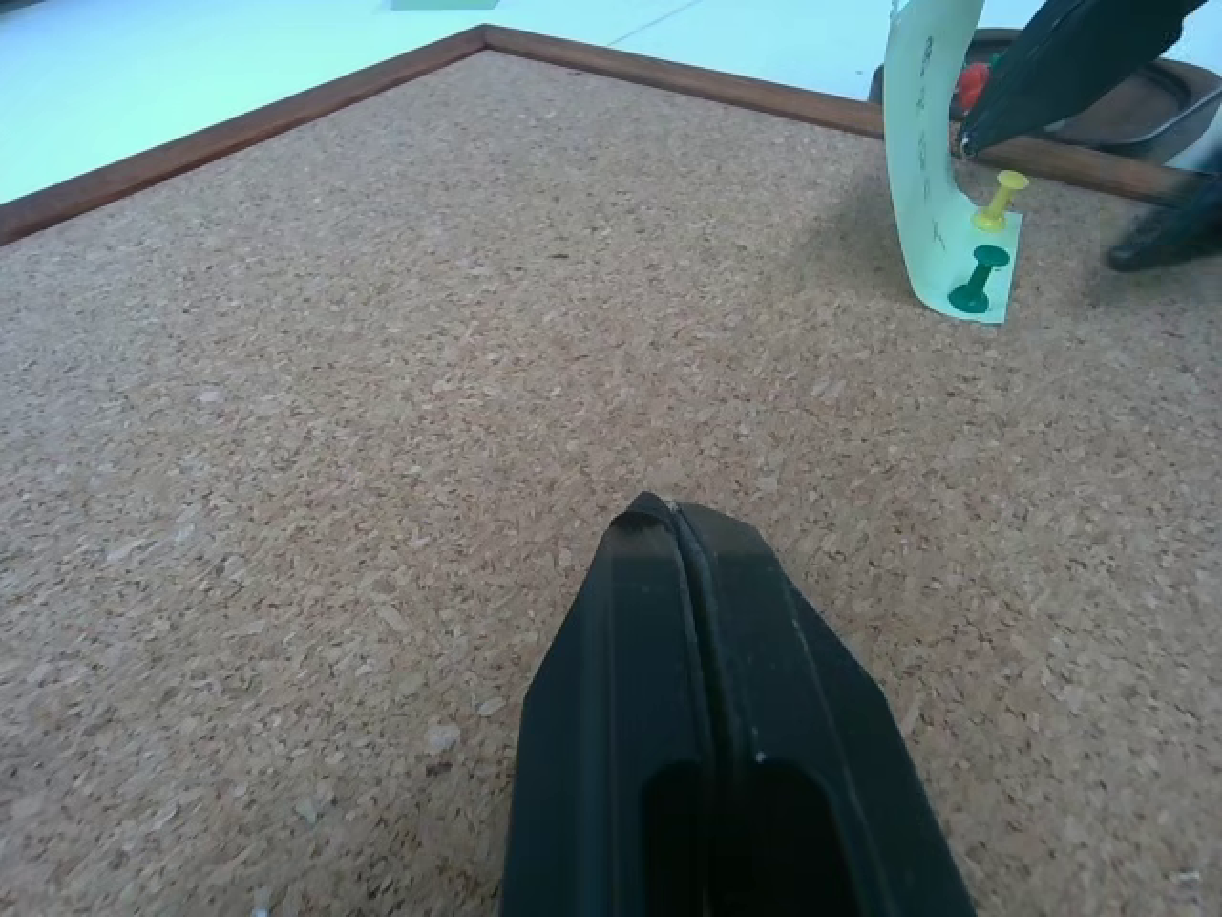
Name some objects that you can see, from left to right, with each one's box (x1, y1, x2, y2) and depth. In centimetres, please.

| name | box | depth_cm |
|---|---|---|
| cork board | [0, 52, 1222, 915] | 13.1 |
| dark tray | [869, 29, 1222, 162] | 23.2 |
| paper strip | [884, 0, 1022, 325] | 13.5 |
| green push pin | [949, 245, 1010, 313] | 15.2 |
| yellow push pin | [972, 170, 1029, 233] | 17.3 |

